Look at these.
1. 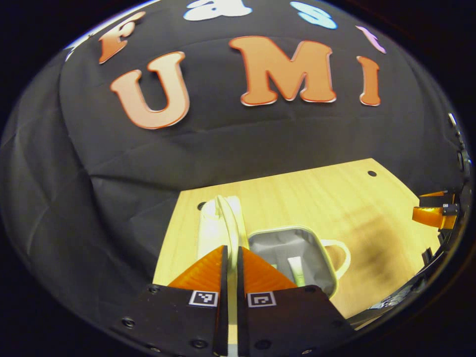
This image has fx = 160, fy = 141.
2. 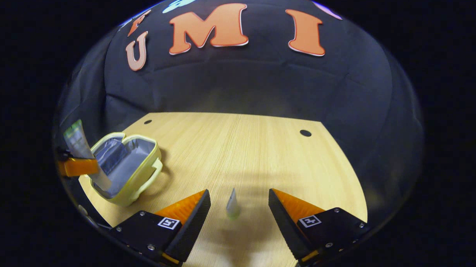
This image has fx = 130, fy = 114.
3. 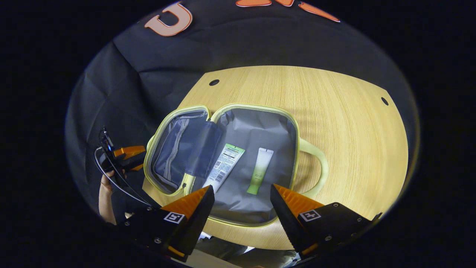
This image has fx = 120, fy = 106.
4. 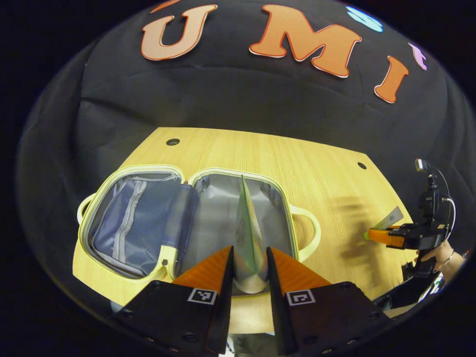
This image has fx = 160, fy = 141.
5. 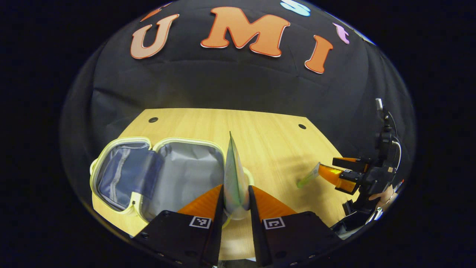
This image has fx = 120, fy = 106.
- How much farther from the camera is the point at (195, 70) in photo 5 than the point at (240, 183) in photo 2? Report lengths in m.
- 0.171 metres
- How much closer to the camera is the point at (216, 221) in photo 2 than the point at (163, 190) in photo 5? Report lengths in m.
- 0.045 metres
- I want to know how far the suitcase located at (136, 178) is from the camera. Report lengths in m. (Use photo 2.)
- 0.219 metres
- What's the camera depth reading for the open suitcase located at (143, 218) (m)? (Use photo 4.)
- 0.286 metres
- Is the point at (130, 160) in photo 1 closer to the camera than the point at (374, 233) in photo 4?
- No
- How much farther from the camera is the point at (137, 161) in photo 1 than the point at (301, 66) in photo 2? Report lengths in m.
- 0.191 metres
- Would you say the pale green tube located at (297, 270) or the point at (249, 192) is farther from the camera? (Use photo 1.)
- The point at (249, 192)
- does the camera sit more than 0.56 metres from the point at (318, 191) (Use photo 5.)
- No
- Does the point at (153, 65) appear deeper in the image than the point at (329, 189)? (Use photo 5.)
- Yes
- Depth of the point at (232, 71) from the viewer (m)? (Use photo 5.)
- 0.482 metres
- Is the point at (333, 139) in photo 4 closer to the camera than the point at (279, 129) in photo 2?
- No
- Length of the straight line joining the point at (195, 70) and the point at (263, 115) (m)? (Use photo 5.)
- 0.474 metres
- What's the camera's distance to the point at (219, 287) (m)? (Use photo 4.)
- 0.074 metres
